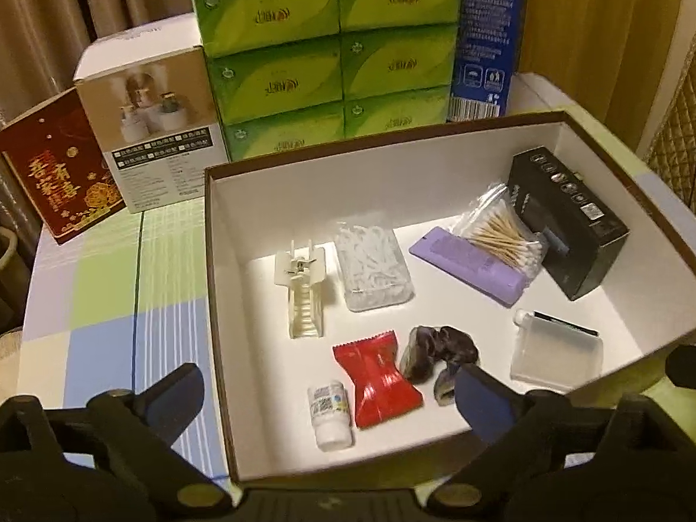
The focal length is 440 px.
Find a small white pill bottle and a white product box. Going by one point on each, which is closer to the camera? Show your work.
Small white pill bottle: pixel (329, 414), depth ~ 29.7 cm
White product box: pixel (150, 124), depth ~ 40.5 cm
Compare the depths: 29.7 < 40.5
Closer: small white pill bottle
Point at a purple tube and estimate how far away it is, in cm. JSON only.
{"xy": [468, 264], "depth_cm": 38.0}
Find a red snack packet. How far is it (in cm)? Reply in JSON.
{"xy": [374, 378], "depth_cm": 31.4}
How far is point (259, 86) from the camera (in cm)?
41.5
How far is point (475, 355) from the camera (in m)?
0.307
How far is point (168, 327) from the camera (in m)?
0.382
